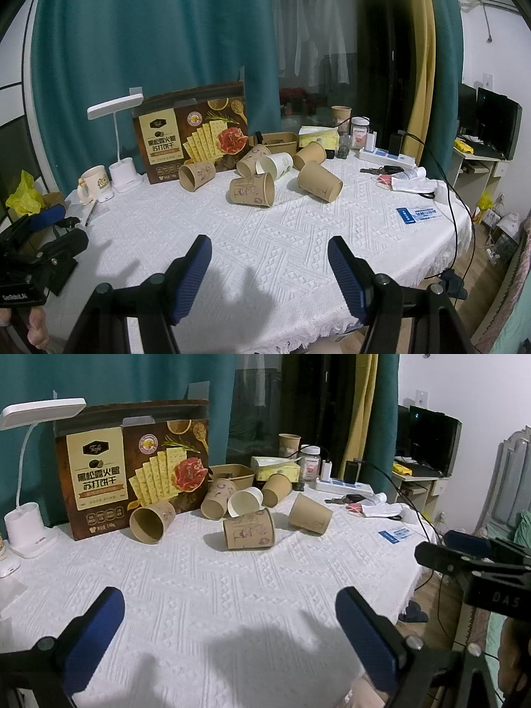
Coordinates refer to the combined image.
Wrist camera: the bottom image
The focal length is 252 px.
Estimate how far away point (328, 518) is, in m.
0.48
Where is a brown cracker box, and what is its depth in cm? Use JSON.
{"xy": [134, 466], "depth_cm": 46.9}
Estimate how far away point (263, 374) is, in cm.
135.0
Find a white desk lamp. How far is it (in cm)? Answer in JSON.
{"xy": [25, 525], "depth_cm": 38.1}
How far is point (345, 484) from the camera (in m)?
0.72
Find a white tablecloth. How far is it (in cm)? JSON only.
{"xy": [216, 605], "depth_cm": 33.6}
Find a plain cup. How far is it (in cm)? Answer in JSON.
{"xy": [310, 514], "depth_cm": 49.2}
